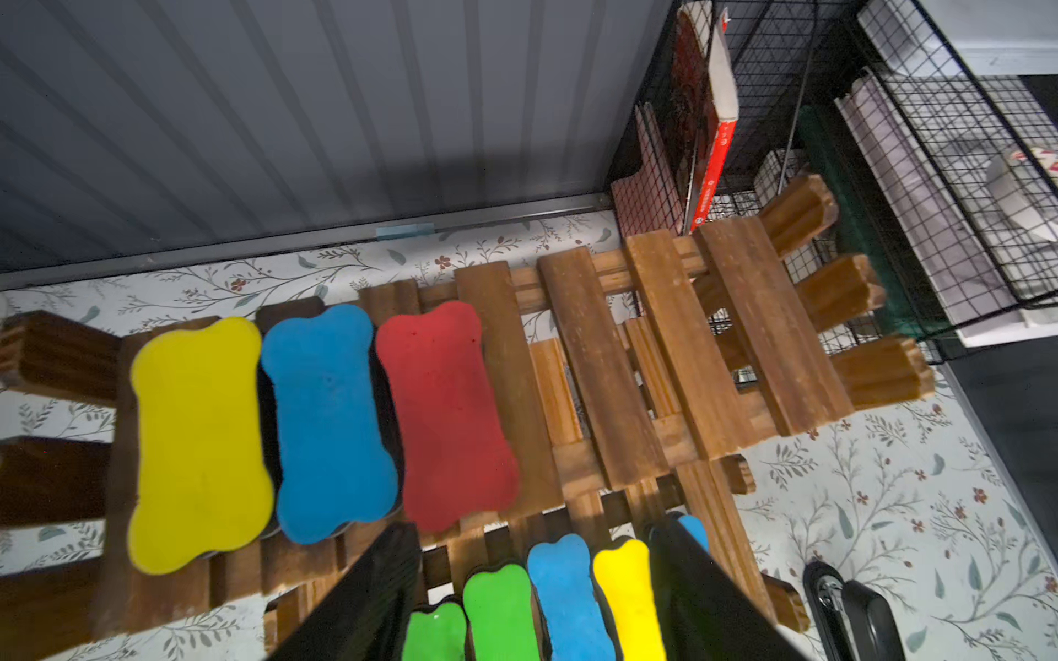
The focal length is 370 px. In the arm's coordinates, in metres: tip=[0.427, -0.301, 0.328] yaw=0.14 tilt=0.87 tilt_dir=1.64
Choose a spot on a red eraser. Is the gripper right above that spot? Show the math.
Red eraser: at (460, 464)
Where the gripper would land: (518, 527)
Gap right in the image ≈ -0.020 m
Gap up in the image ≈ 0.018 m
Image right, in the arm's axes = (cos(yaw), sin(yaw)) = (cos(0.14), sin(0.14)) = (0.990, 0.140)
Image up, in the arm's axes = (-sin(yaw), cos(yaw)) = (-0.140, 0.990)
Move = gap right × image right + gap up × image up = -0.020 × (0.990, 0.140) + 0.018 × (-0.140, 0.990) = (-0.022, 0.015) m
Target = tip + move = (0.427, -0.301) + (-0.022, 0.015) = (0.405, -0.286) m
Length of the move = √((-0.022)² + 0.015²) = 0.027 m
Lined up (within 0.02 m)? 0.027 ≥ 0.02, so no
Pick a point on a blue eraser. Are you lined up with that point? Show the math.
Blue eraser: at (339, 471)
Where the gripper would land: (518, 527)
Gap right in the image ≈ -0.058 m
Gap up in the image ≈ 0.016 m
Image right, in the arm's axes = (cos(yaw), sin(yaw)) = (cos(0.14), sin(0.14)) = (0.990, 0.140)
Image up, in the arm's axes = (-sin(yaw), cos(yaw)) = (-0.140, 0.990)
Move = gap right × image right + gap up × image up = -0.058 × (0.990, 0.140) + 0.016 × (-0.140, 0.990) = (-0.060, 0.008) m
Target = tip + move = (0.427, -0.301) + (-0.060, 0.008) = (0.367, -0.293) m
Length of the move = √((-0.060)² + 0.008²) = 0.061 m
Lined up (within 0.02 m)? 0.061 ≥ 0.02, so no
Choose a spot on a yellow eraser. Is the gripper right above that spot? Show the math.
Yellow eraser: at (204, 505)
Where the gripper would land: (518, 527)
Gap right in the image ≈ -0.096 m
Gap up in the image ≈ 0.007 m
Image right, in the arm's axes = (cos(yaw), sin(yaw)) = (cos(0.14), sin(0.14)) = (0.990, 0.140)
Image up, in the arm's axes = (-sin(yaw), cos(yaw)) = (-0.140, 0.990)
Move = gap right × image right + gap up × image up = -0.096 × (0.990, 0.140) + 0.007 × (-0.140, 0.990) = (-0.096, -0.007) m
Target = tip + move = (0.427, -0.301) + (-0.096, -0.007) = (0.331, -0.308) m
Length of the move = √((-0.096)² + (-0.007)²) = 0.096 m
Lined up (within 0.02 m)? 0.096 ≥ 0.02, so no
